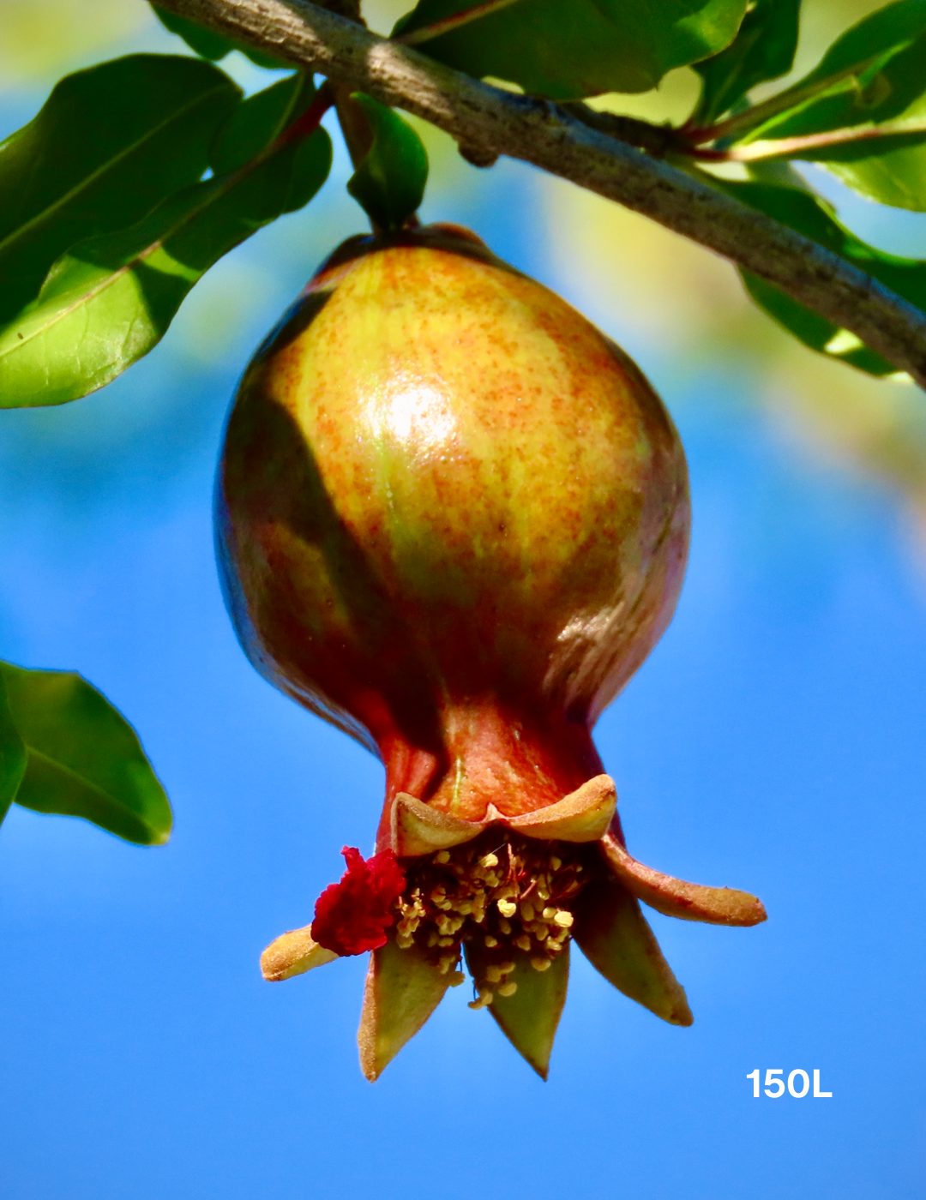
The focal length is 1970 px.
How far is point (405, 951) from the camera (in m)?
0.189
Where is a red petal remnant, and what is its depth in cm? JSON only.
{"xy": [358, 903], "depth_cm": 17.5}
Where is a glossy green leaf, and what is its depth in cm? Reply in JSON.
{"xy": [389, 167], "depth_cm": 21.4}
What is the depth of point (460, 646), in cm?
18.8
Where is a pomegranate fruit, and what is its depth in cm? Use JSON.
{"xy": [464, 621], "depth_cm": 18.7}
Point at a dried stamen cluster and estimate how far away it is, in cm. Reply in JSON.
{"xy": [493, 905], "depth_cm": 18.8}
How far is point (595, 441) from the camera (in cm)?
19.1
